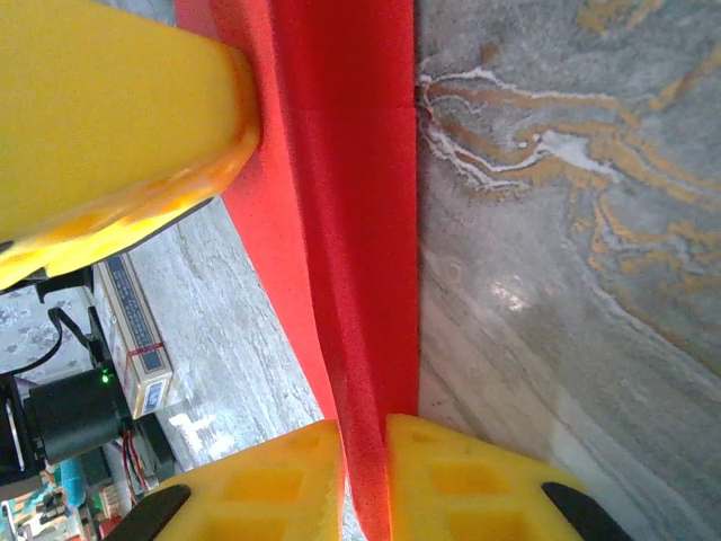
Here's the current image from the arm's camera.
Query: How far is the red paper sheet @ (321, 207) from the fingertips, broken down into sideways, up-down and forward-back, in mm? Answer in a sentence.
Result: Seen from the gripper's frame, the fingertips reach the red paper sheet by moving 8 mm left, 48 mm up and 8 mm forward.
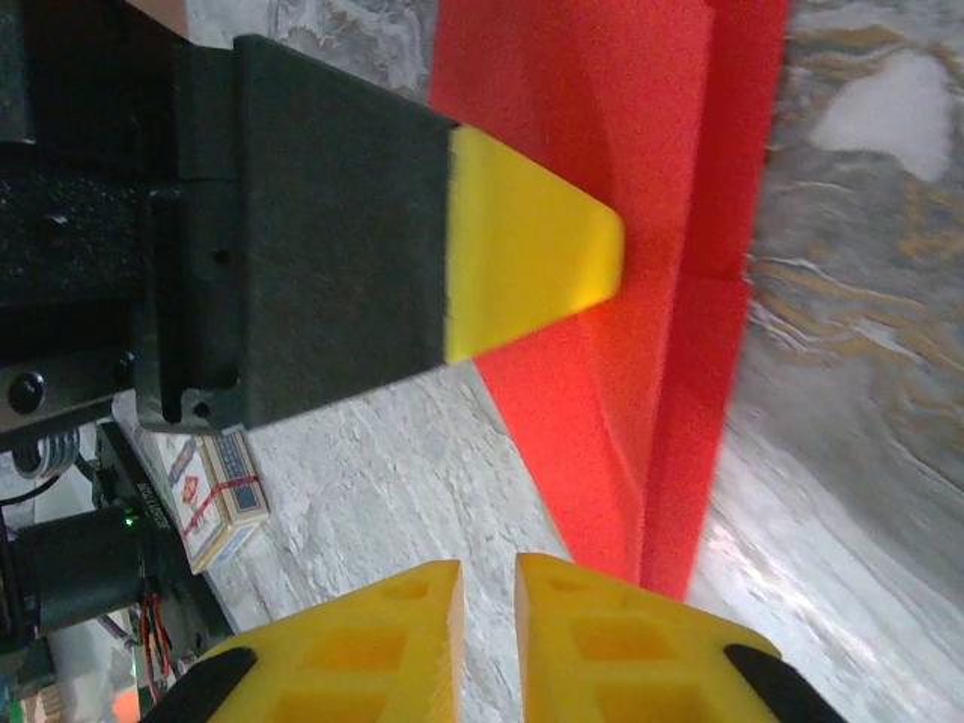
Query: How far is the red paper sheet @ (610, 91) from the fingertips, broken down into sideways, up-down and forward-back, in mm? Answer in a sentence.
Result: Seen from the gripper's frame, the fingertips reach the red paper sheet by moving 27 mm right, 71 mm up and 73 mm forward.
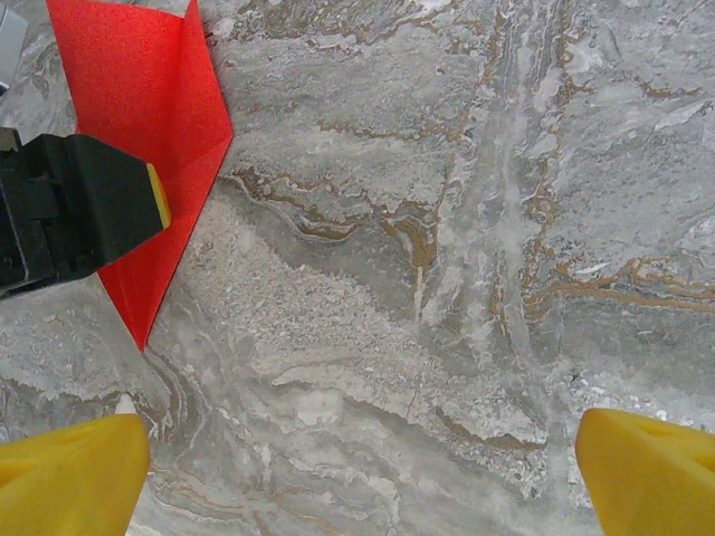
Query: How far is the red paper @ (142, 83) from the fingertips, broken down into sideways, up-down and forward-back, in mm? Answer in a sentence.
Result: Seen from the gripper's frame, the fingertips reach the red paper by moving 129 mm left, 62 mm up and 211 mm forward.
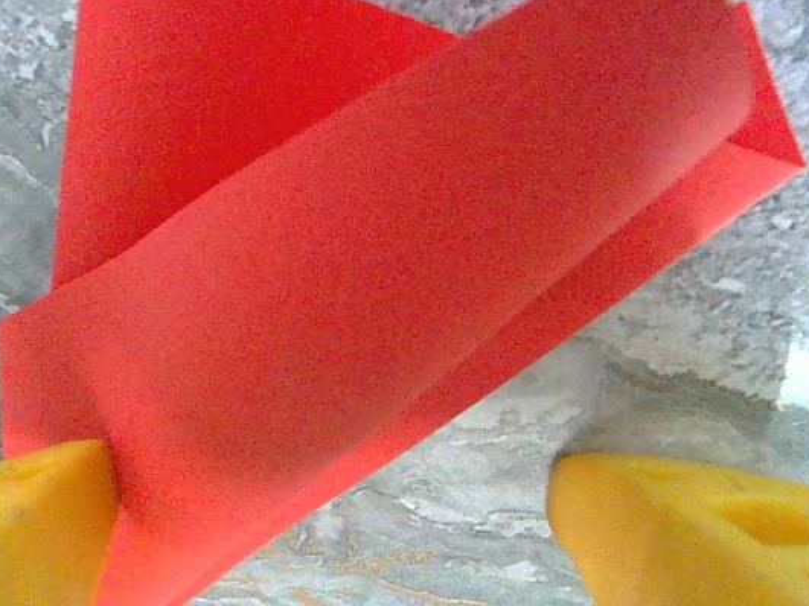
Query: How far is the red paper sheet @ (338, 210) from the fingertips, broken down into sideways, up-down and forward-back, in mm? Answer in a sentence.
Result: Seen from the gripper's frame, the fingertips reach the red paper sheet by moving 2 mm left, 45 mm up and 4 mm back.
